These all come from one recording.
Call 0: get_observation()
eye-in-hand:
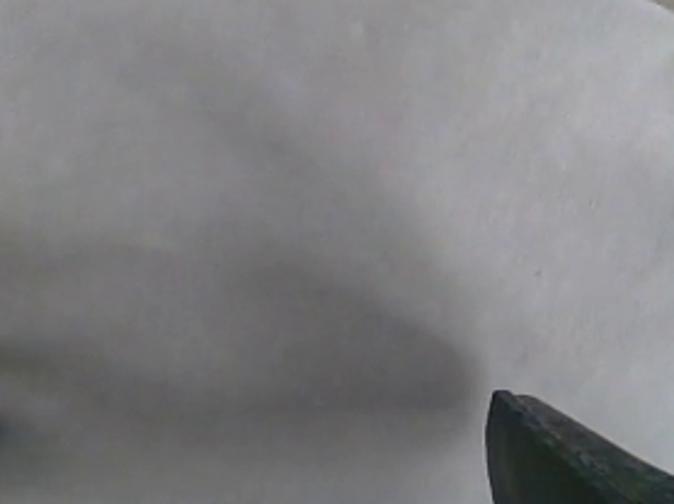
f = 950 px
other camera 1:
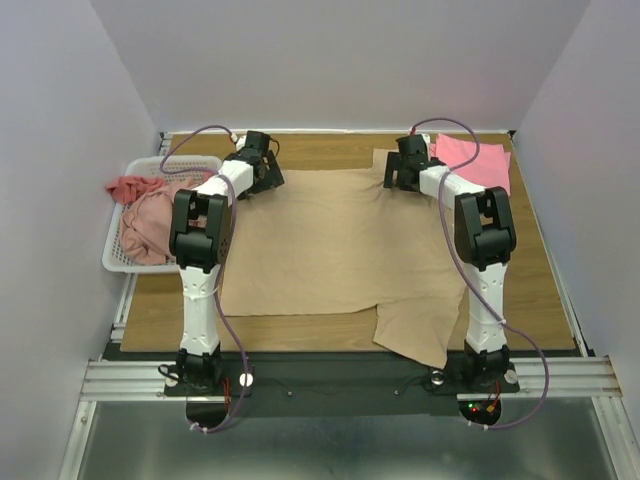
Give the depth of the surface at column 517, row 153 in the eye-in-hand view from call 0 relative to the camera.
The depth is 15.1 cm.
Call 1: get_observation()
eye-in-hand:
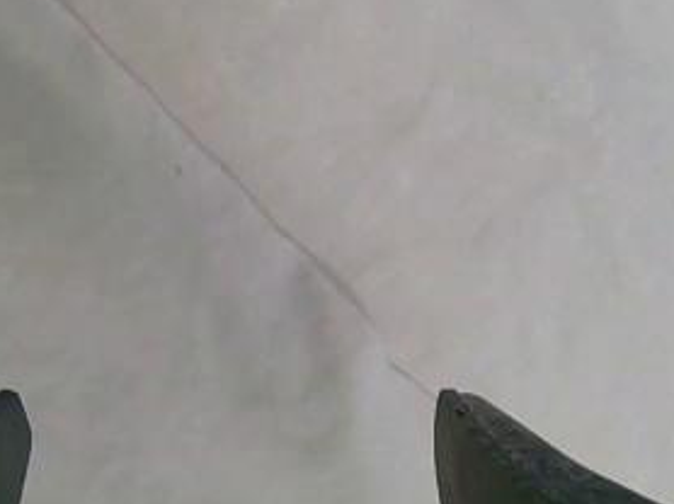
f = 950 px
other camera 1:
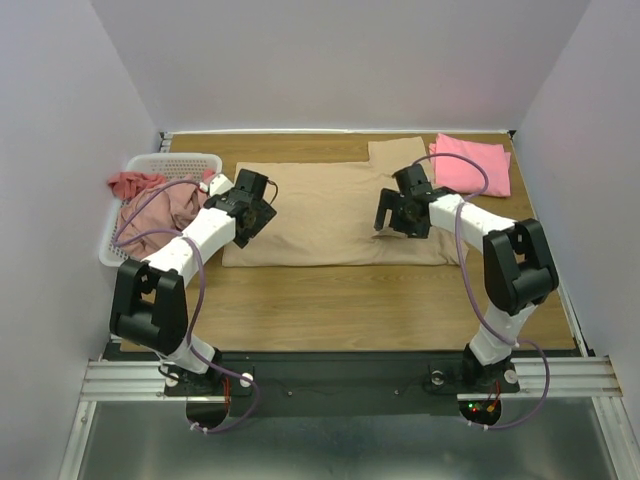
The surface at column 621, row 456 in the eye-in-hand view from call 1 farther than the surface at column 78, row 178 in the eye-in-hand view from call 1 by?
I'd say 8.1 cm.
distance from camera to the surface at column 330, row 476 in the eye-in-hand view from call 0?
Somewhere near 15.8 cm.
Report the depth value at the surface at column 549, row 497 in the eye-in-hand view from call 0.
Depth: 12.0 cm.
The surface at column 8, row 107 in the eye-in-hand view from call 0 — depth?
13.7 cm, roughly.
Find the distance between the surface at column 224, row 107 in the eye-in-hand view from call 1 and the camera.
Roughly 22.2 cm.
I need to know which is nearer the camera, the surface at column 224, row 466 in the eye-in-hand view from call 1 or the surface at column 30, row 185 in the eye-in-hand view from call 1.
The surface at column 30, row 185 in the eye-in-hand view from call 1 is nearer the lens.
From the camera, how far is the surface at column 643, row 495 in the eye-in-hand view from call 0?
The camera is 10.0 cm from the surface at column 643, row 495 in the eye-in-hand view from call 0.
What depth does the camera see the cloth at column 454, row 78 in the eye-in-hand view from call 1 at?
24.1 cm.
